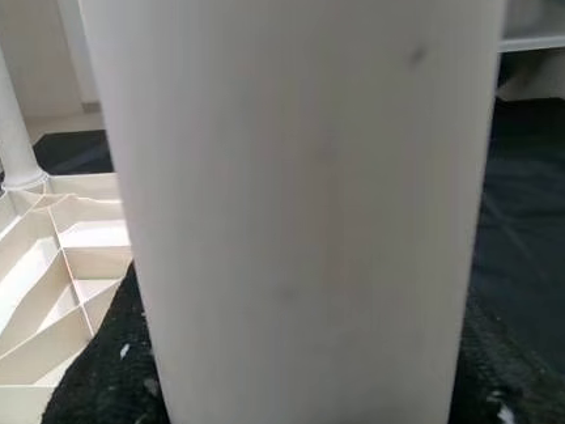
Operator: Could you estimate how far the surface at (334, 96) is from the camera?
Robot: 4.9 cm
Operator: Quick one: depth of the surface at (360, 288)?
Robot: 5.6 cm
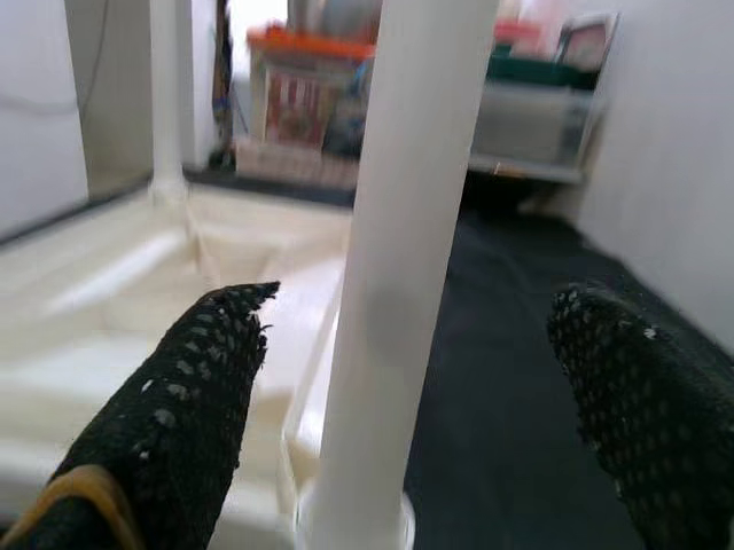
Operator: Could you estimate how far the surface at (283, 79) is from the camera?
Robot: 118.6 cm
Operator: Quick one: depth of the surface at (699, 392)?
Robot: 6.6 cm
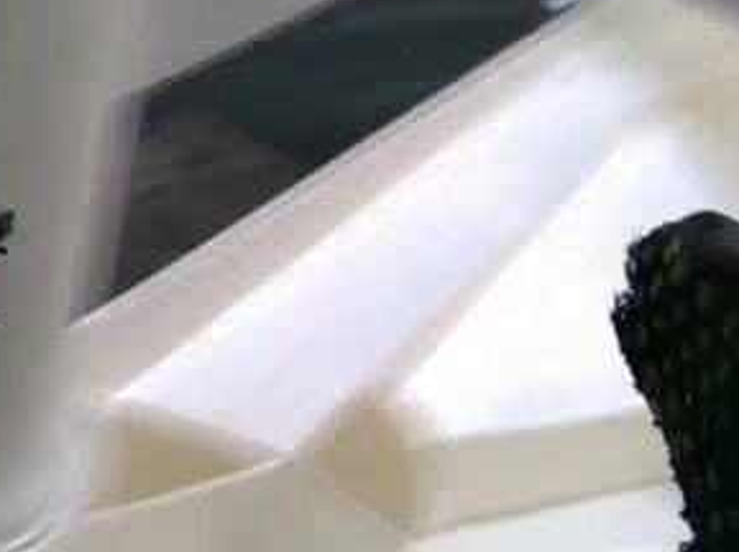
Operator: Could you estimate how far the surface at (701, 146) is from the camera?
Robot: 43.7 cm
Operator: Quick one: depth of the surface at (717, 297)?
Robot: 9.1 cm
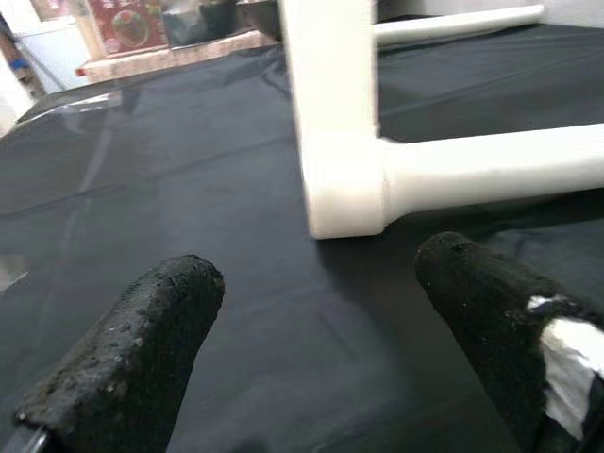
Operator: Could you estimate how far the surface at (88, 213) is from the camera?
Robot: 26.2 cm
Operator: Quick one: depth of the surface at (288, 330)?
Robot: 15.0 cm
